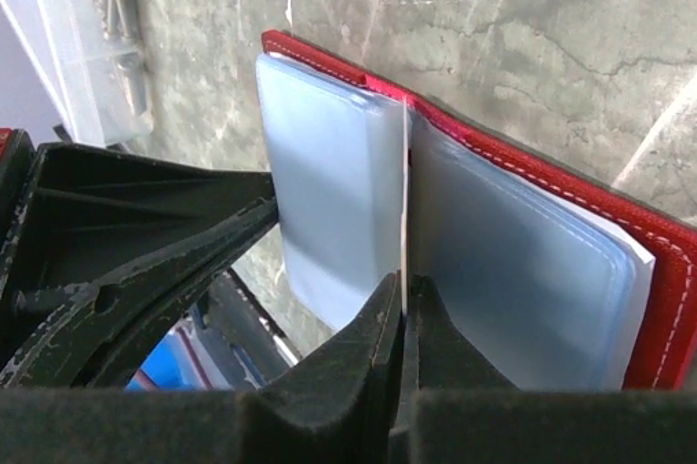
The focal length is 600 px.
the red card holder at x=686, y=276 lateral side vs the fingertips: right
